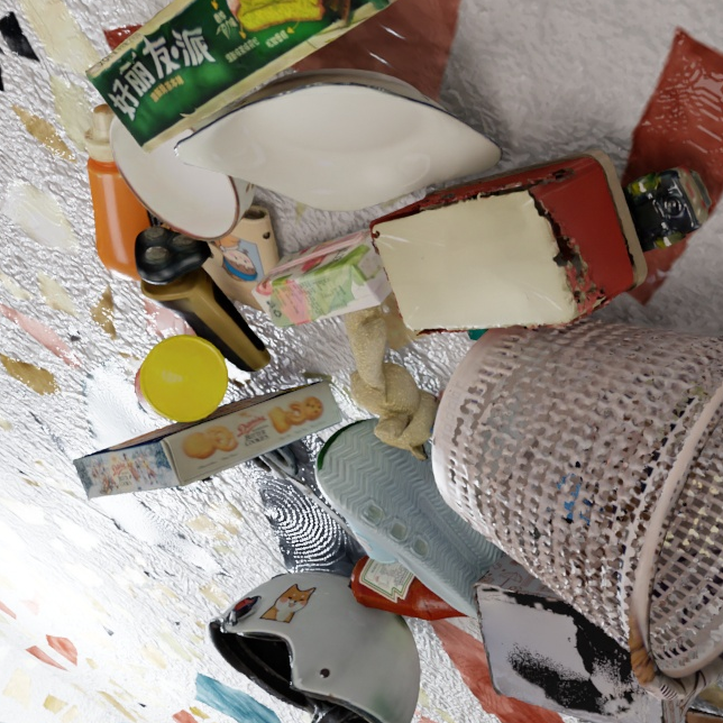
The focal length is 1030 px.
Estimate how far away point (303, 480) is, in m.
1.083
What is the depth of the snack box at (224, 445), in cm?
94.1
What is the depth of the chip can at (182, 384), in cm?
93.3
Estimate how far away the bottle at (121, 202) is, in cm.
83.8
